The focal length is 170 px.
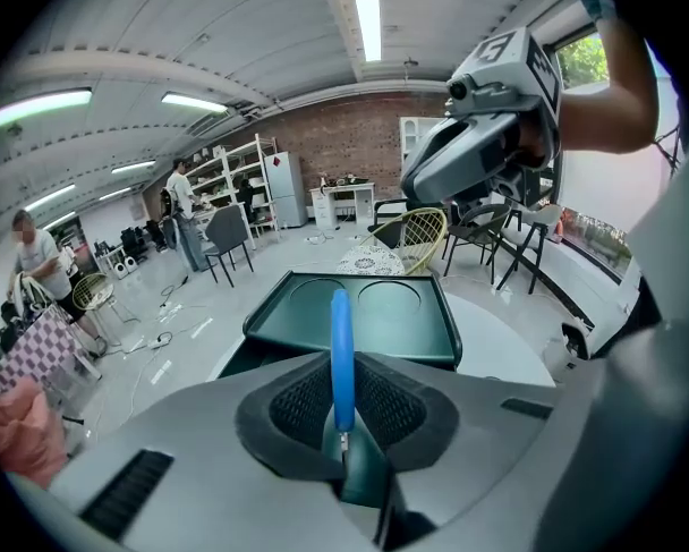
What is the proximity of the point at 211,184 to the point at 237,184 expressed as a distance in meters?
1.453

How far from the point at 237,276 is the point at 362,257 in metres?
2.729

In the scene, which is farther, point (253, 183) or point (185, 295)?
point (253, 183)

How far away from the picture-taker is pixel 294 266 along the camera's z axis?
10.489 ft

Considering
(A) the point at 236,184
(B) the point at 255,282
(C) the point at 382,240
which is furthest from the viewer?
(A) the point at 236,184

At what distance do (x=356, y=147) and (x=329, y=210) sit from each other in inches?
93.04

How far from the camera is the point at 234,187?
542.8cm

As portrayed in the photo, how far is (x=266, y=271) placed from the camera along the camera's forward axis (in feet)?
10.250

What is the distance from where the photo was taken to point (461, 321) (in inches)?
15.86

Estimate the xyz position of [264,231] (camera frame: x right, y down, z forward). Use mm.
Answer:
(-2934, -1612, 5838)

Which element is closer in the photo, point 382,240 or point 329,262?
point 382,240

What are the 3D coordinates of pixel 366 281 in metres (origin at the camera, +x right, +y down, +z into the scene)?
(0.052, 0.014, 0.404)

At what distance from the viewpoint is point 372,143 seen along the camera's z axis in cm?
473.4

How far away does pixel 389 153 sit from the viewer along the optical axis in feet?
15.860

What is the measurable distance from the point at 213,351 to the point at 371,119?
6.919 metres

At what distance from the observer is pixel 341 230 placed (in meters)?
5.038

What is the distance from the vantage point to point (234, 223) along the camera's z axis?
90.72 inches

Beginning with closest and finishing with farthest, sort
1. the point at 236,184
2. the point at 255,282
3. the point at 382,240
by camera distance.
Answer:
the point at 382,240 < the point at 255,282 < the point at 236,184

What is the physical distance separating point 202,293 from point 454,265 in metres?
4.582

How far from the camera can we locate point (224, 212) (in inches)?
82.05

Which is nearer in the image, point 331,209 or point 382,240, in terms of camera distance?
point 382,240

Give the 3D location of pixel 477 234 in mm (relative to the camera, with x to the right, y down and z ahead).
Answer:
(1794, -550, 1937)

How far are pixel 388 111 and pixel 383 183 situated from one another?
2.424 metres
